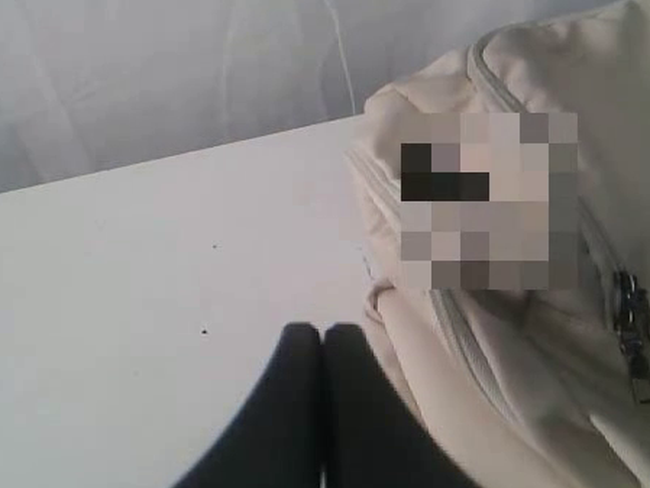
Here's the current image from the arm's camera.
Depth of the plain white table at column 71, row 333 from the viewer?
55.4 cm
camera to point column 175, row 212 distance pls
66.7 cm
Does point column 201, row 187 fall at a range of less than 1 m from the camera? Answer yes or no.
yes
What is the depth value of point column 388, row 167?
36.7 cm
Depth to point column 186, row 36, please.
74.5 cm
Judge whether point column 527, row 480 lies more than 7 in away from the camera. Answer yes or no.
yes
